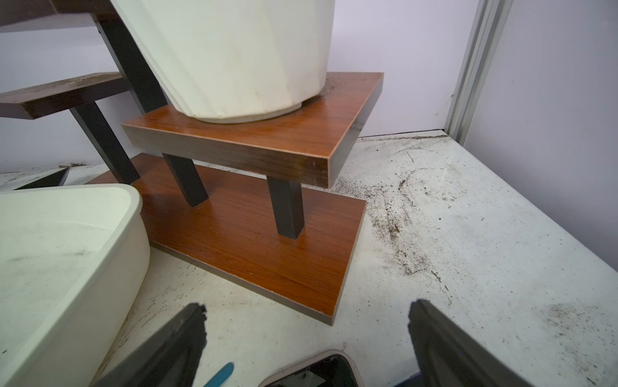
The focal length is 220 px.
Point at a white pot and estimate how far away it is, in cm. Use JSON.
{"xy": [237, 57], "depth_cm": 10.1}
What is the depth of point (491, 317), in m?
0.190
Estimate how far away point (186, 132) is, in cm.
12.8
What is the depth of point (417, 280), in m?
0.221
